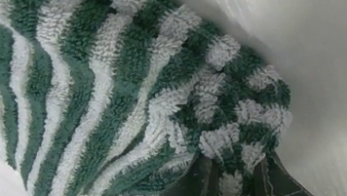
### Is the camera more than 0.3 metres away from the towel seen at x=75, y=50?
no

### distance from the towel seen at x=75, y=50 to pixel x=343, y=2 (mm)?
79 millimetres

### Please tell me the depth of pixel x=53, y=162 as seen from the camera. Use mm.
218 millimetres

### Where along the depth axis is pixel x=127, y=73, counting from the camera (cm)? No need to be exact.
13 centimetres

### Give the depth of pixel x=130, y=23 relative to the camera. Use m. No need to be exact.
0.13 metres

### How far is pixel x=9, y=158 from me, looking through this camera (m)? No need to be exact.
0.24 metres

